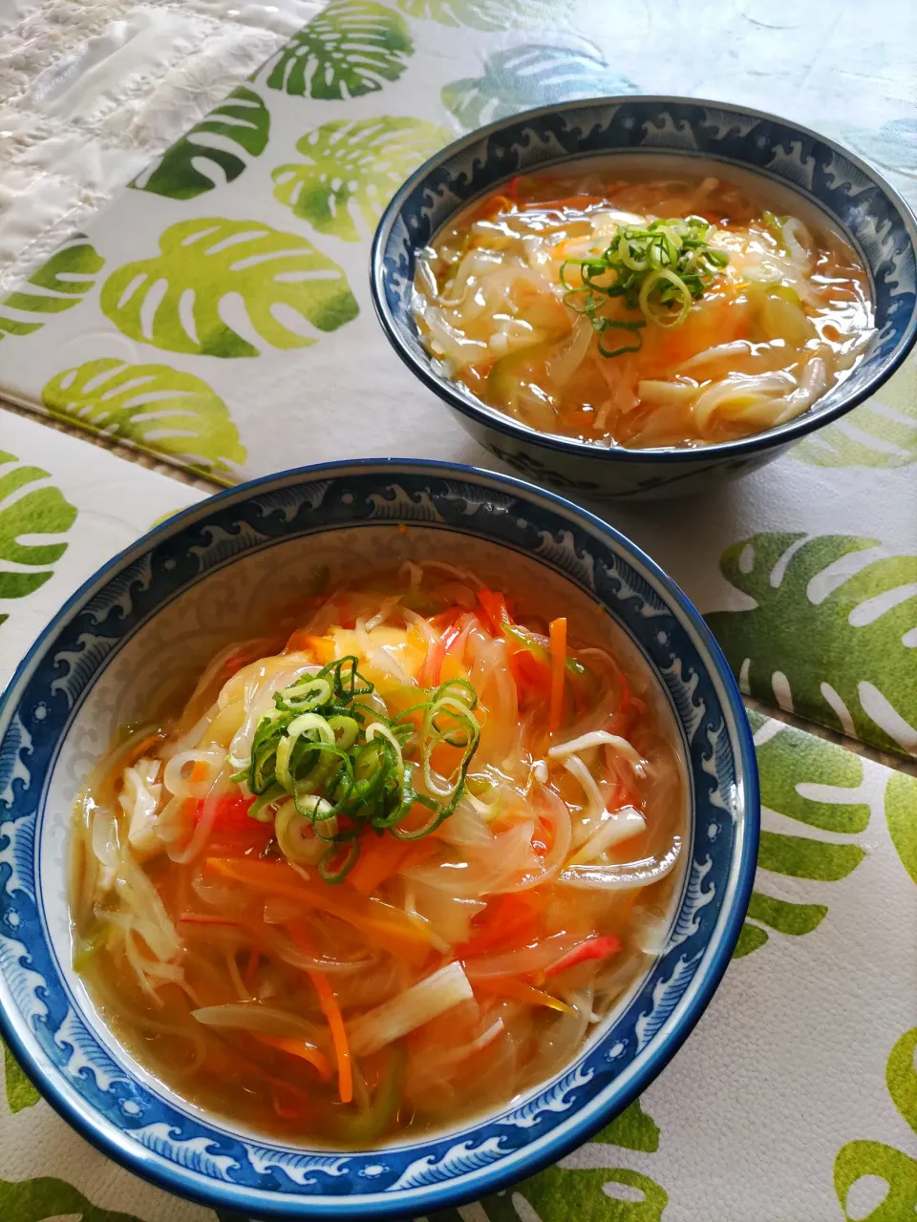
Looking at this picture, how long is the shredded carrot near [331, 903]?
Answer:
Approximately 47 mm
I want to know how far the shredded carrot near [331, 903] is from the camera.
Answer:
Approximately 249 mm
